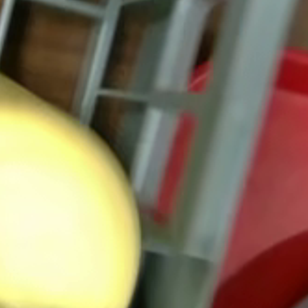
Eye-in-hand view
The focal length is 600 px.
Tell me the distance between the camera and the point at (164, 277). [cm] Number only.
14.6
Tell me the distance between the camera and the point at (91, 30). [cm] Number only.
22.0
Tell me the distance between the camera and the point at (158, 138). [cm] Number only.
16.7
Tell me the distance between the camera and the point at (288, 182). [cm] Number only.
25.8
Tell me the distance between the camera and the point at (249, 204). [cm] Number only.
25.3
